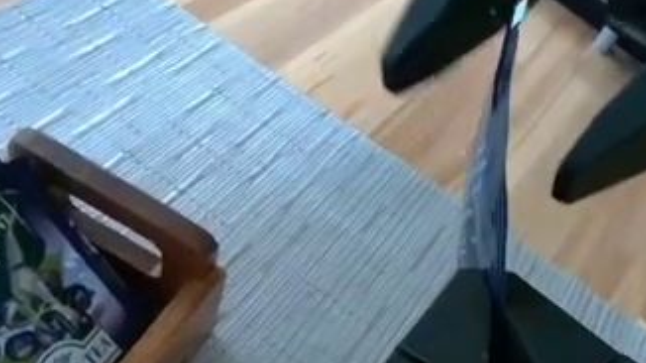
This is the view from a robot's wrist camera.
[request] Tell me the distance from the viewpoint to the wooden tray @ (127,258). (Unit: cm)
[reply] 22.6
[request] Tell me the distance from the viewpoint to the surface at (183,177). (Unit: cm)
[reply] 29.3
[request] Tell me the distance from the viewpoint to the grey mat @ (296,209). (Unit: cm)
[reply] 29.5
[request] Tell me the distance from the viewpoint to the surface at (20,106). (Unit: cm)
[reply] 29.7
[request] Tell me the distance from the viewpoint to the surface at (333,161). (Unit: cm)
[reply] 31.6
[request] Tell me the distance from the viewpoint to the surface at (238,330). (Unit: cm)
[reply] 25.6
